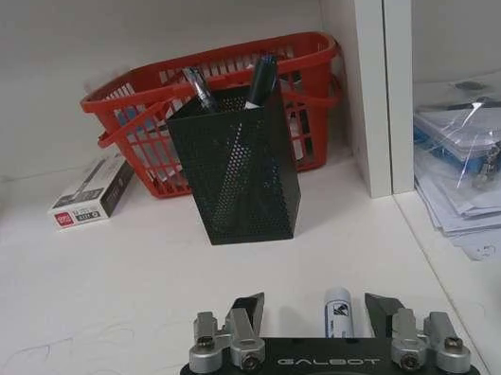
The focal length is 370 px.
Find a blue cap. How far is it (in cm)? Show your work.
Position in the image: (337, 294)
Endpoints: (325, 294), (349, 295)
Span in pixels = sqrt((349 - 325)^2 + (295 - 294)^2) = 24 px
Real span: about 1.5 cm
Distance = focal length * real span / span in pixels = 370 * 1.5 / 24 = 23.1 cm
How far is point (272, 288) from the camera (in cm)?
26.1
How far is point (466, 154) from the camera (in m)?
0.301
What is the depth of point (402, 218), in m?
0.300
